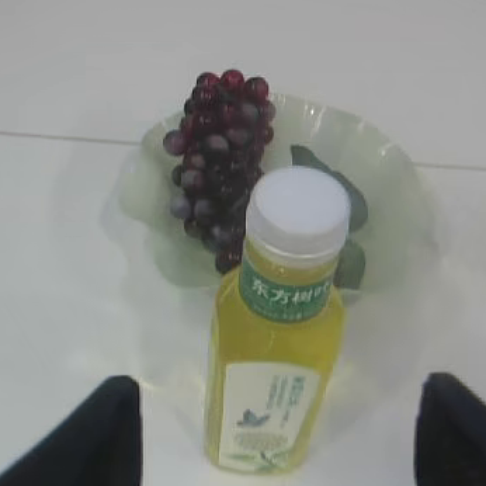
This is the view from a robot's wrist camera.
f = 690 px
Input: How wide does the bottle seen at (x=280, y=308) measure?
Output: 5.6 cm.
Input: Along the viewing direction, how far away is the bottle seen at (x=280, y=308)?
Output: 27.9 cm.
